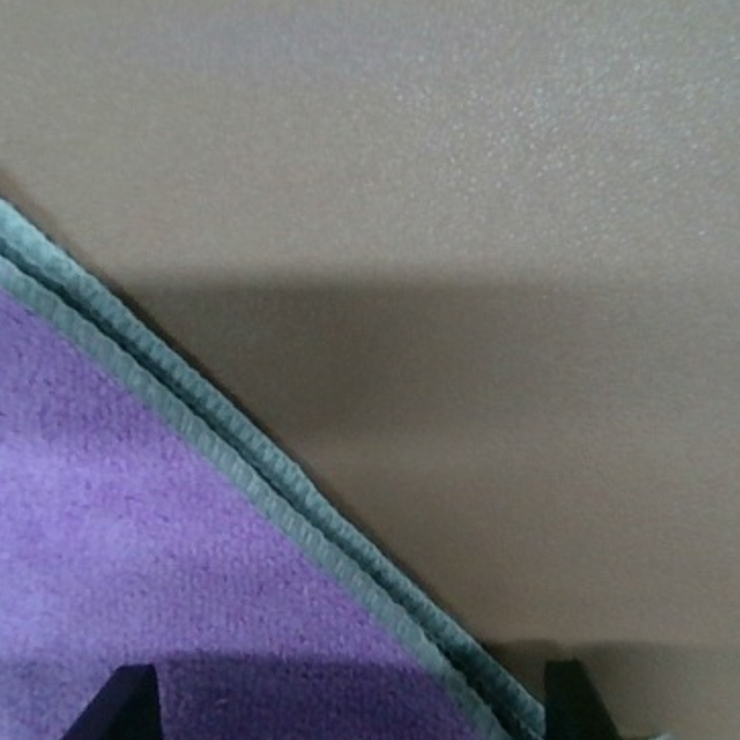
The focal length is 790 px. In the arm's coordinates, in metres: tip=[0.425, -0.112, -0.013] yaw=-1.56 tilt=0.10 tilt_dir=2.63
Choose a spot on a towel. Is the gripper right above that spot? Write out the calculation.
Towel: pixel (9, 504)
Going straight down, the gripper lands at: (354, 683)
Offset right in the picture ≈ -0.066 m
Offset up in the picture ≈ 0.041 m
Picture right, in the arm's axes = (cos(yaw), sin(yaw)) = (cos(-1.56), sin(-1.56)) = (0.011, -1.000)
Picture up, in the arm's axes = (-sin(yaw), cos(yaw)) = (1.000, 0.011)
Move = offset right · picture right + offset up · picture up = -0.066 · (0.011, -1.000) + 0.041 · (1.000, 0.011) = (0.040, 0.066) m
Goal = tip + move = (0.425, -0.112) + (0.040, 0.066) = (0.465, -0.046) m
Distance to move = √(0.040² + 0.066²) = 0.077 m
Lined up (within 0.02 m)? 0.077 ≥ 0.02, so no
